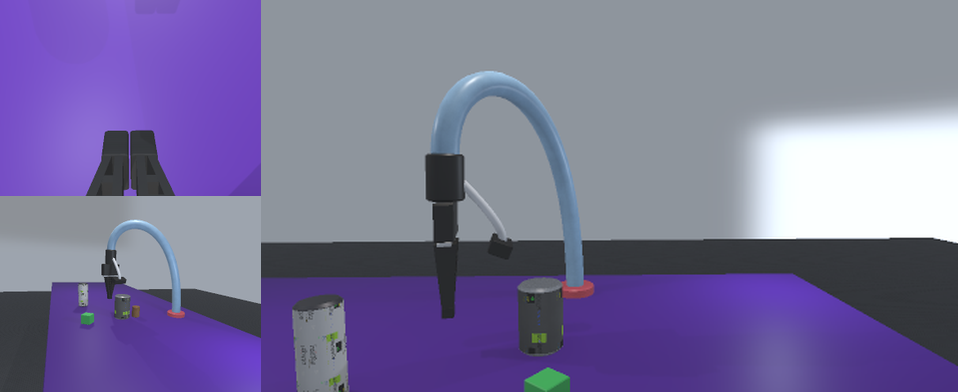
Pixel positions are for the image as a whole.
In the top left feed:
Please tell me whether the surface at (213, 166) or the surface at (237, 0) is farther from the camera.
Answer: surface at (213, 166)
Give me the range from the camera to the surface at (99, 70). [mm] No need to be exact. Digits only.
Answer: 172
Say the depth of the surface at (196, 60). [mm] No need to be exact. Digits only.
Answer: 169
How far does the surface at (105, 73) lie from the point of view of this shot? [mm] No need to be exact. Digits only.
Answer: 173
